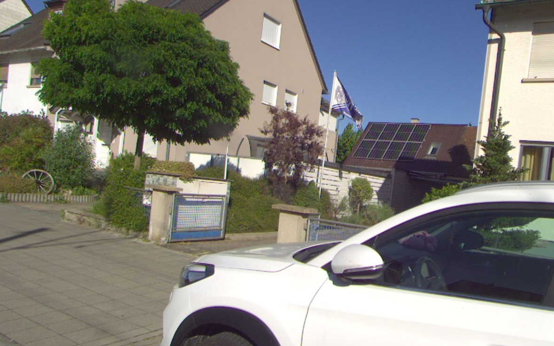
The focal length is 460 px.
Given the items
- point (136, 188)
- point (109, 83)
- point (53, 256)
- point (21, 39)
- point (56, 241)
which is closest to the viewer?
point (53, 256)

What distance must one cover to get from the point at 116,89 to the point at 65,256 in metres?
3.17

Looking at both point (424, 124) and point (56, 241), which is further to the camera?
point (424, 124)

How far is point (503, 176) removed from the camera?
6.76 metres

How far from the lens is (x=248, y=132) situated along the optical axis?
20383mm

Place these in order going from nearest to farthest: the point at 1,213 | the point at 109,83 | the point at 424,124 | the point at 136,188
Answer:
the point at 109,83
the point at 136,188
the point at 1,213
the point at 424,124

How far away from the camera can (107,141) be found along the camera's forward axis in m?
20.5

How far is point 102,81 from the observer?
9.10 metres

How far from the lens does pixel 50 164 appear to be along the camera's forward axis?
15.0m

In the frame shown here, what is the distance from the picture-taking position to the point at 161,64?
9023 mm

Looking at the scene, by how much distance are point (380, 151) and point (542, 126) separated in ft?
62.8

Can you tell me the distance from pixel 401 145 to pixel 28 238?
2383 cm

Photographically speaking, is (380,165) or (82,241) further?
(380,165)

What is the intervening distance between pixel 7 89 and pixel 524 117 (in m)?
25.3

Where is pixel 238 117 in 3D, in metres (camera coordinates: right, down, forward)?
(-0.85, -1.22, 10.93)

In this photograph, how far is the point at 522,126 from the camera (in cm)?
1029

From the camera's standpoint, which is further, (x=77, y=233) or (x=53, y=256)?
(x=77, y=233)

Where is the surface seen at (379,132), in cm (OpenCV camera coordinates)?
(691, -265, 3072)

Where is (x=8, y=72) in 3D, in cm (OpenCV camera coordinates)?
(-1359, -493, 2618)

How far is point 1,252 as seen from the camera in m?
7.21

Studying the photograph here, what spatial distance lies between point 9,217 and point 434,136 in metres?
23.7

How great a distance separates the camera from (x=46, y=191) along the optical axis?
14564mm

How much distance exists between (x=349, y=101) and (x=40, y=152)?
9805 mm
